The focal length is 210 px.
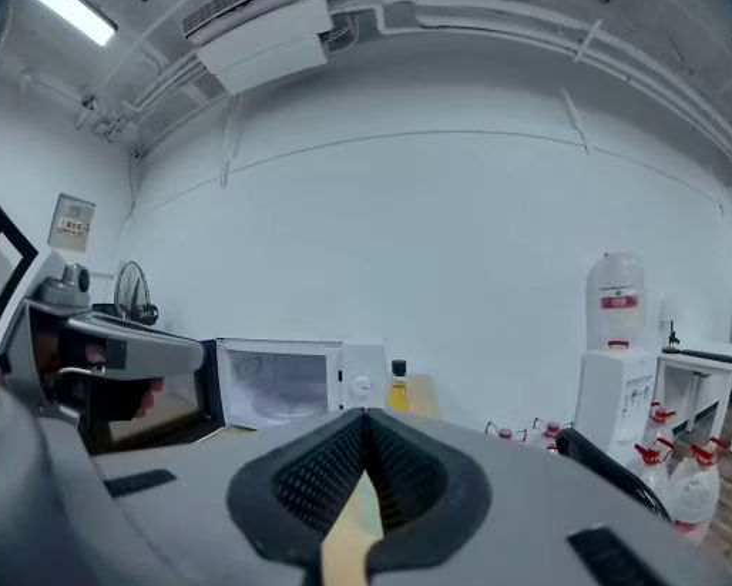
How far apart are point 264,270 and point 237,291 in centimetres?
23.7

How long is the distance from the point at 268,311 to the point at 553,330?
154.0 centimetres

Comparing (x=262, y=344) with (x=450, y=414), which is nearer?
(x=262, y=344)

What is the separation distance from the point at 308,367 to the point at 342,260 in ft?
1.918

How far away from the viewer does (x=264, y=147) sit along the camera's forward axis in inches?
50.73

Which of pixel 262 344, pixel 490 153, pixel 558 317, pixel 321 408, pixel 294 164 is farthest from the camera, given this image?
pixel 294 164

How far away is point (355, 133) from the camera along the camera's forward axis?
1.170m

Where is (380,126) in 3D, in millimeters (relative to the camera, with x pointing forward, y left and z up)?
(1145, -89, 1038)

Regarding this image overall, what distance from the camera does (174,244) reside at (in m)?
1.381

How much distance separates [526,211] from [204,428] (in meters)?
1.560

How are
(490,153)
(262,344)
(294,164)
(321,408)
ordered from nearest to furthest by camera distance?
(262,344)
(321,408)
(490,153)
(294,164)

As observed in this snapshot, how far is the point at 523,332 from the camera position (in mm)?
909

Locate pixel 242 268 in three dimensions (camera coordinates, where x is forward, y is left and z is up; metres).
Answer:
(1.221, 0.759, 0.151)

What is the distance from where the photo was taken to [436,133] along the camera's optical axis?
107.8cm

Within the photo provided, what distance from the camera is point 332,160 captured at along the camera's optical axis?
3.858ft

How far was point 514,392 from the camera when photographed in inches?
34.84

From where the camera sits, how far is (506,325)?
93.0 centimetres

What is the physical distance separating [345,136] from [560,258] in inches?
56.57

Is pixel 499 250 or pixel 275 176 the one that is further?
pixel 275 176

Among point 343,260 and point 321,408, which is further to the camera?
point 343,260

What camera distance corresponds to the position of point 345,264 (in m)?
1.101

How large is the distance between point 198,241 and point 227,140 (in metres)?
0.824

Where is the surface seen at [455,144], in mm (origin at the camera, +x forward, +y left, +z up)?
(1053, -512, 863)
